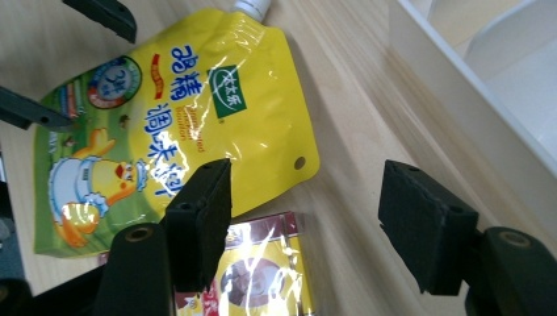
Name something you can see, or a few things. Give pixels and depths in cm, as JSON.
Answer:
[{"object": "packet", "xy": [263, 277], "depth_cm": 13.7}]

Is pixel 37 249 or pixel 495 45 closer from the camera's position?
pixel 495 45

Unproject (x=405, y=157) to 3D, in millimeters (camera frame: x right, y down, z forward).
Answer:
(68, 0, 153)

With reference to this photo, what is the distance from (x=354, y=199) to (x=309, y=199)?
0.025m

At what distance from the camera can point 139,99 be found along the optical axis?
0.189 m

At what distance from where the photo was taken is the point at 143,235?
65 mm

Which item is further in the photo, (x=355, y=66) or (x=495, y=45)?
(x=355, y=66)

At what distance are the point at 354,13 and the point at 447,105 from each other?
85 millimetres

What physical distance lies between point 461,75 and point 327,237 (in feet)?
0.324

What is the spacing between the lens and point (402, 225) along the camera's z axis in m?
0.085

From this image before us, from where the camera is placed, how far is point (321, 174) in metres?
0.165

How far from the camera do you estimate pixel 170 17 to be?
223 mm

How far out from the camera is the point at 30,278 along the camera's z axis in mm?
204

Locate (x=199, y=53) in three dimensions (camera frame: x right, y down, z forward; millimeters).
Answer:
(-52, -69, 188)

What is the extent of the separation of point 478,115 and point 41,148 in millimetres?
266

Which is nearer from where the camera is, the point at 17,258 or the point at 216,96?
the point at 216,96

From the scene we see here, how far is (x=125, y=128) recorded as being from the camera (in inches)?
7.17

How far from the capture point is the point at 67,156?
0.618ft
